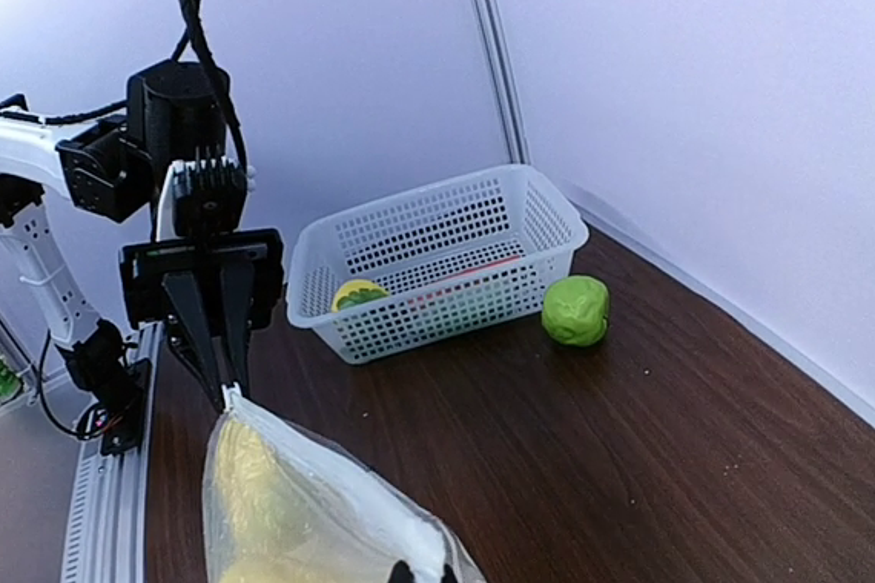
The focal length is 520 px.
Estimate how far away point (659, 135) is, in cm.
57.2
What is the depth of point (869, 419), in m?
0.364
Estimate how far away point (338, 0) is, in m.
0.718
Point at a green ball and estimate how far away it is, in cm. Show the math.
Location: (576, 301)
Opposite edges: (575, 276), (575, 345)
Size in the image = 345 - 276 = 69 px
Actual size ≈ 7.3 cm
Depth = focal length · actual size / size in the image = 520 · 7.3 / 69 = 55.0 cm
